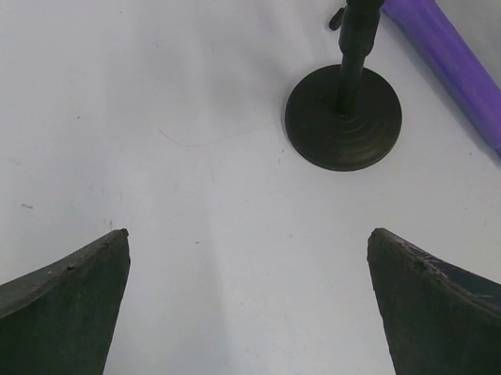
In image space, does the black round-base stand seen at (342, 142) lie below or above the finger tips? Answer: In the image, the black round-base stand seen at (342, 142) is above the finger tips.
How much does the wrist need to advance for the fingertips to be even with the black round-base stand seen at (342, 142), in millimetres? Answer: Approx. 187 mm.
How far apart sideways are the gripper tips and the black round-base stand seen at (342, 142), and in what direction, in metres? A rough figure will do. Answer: 0.08 m right to line up with the black round-base stand seen at (342, 142).
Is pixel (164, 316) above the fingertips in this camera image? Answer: No.
